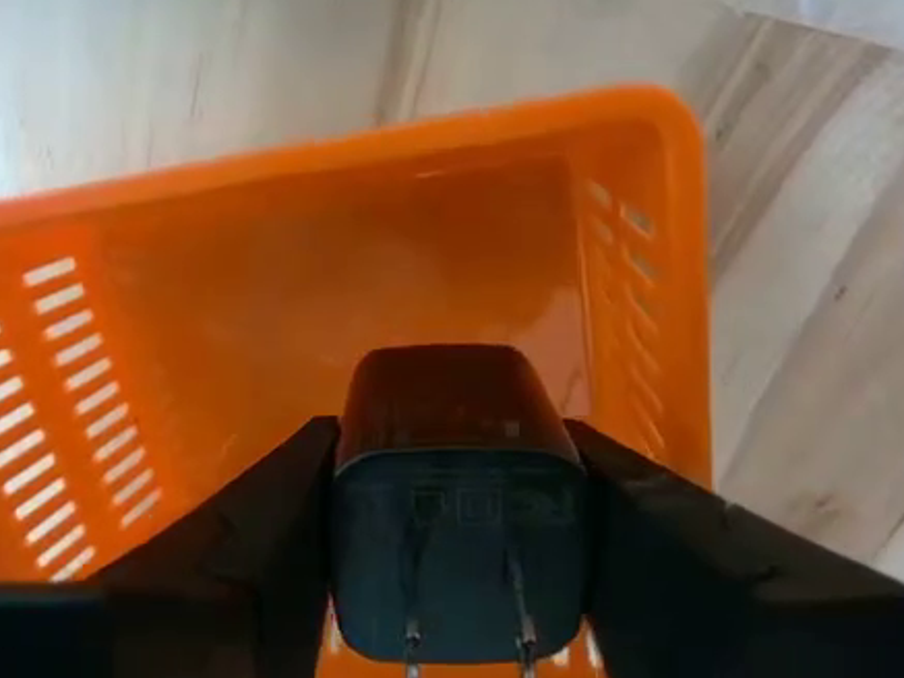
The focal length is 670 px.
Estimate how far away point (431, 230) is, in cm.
17.3
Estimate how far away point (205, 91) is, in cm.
17.9
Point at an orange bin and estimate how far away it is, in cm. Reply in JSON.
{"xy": [29, 346], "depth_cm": 15.7}
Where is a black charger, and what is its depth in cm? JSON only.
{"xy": [452, 521], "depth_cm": 8.0}
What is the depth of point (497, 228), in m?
0.17
